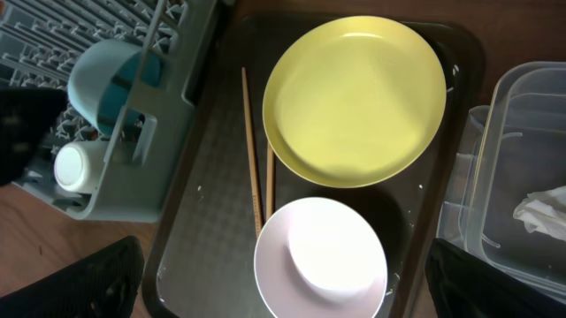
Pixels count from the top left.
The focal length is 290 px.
> does the black tray at (199, 281) fall within 14 cm of gripper tips
Return a boolean.
False
